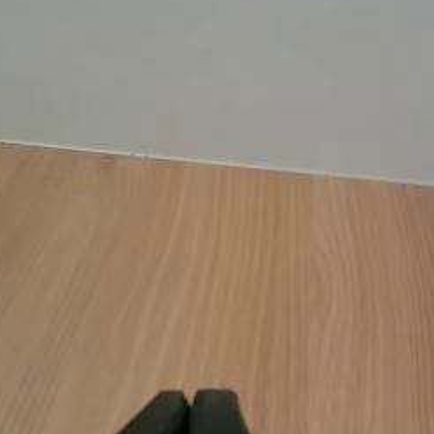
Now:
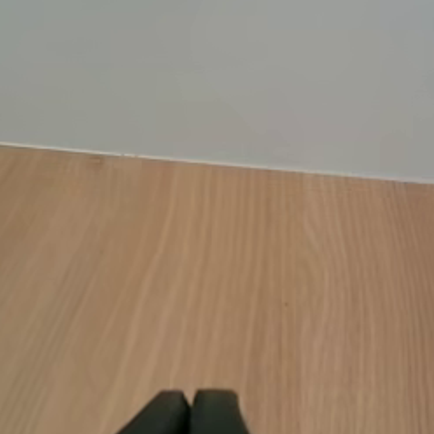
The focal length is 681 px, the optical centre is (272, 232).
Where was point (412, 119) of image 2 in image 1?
[422, 122]
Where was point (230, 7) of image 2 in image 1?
[241, 8]
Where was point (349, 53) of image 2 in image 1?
[359, 55]
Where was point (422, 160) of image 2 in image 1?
[432, 162]
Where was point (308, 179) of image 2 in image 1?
[317, 180]
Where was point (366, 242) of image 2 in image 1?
[375, 244]
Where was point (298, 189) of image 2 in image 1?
[307, 191]
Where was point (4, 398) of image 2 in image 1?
[13, 395]
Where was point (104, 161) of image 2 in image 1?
[113, 161]
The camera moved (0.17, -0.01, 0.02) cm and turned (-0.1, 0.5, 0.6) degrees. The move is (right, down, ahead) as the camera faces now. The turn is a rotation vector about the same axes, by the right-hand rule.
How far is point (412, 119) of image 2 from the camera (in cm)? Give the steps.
In image 1: (422, 122)
Lens distortion: small
Corrected for the turn = (422, 122) rotated by (0.1, -0.5, -0.6) degrees = (415, 119)
Shift in x = 415 - 412 = 3 px, too small to triangulate
Estimated depth: about 41.1 cm
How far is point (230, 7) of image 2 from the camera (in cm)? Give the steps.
In image 1: (241, 8)
Lens distortion: small
Corrected for the turn = (241, 8) rotated by (0.1, -0.5, -0.6) degrees = (233, 7)
Shift in x = 233 - 230 = 3 px, too small to triangulate
Estimated depth: about 37.6 cm
